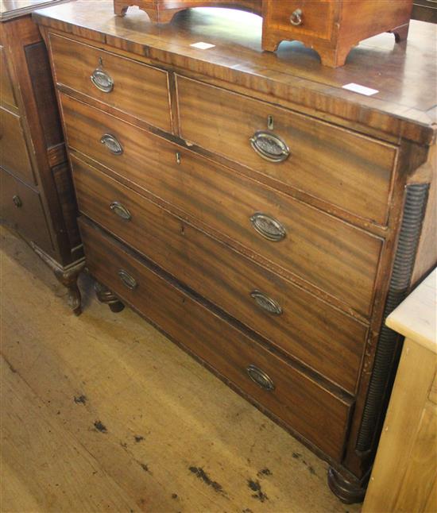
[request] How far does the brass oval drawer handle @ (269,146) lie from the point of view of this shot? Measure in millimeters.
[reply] Maybe 1888 mm.
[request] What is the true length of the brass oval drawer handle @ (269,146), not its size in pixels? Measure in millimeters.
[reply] Estimated 90 mm.
